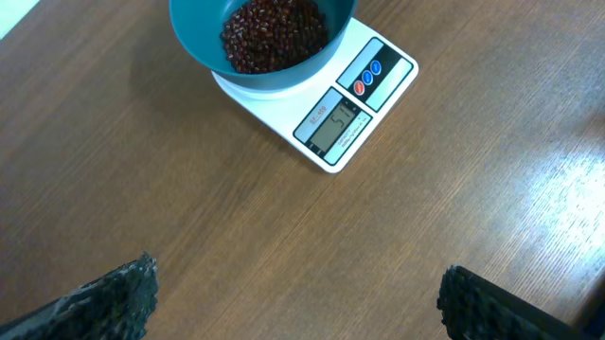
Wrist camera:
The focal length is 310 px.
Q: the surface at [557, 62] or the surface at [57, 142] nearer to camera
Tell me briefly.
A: Pretty sure it's the surface at [557, 62].
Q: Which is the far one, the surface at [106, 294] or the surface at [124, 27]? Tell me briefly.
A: I think the surface at [124, 27].
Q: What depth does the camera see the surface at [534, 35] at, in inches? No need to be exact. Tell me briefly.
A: It's about 13in away.
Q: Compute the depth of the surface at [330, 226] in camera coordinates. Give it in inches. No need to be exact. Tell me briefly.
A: The surface at [330, 226] sits about 12in away.
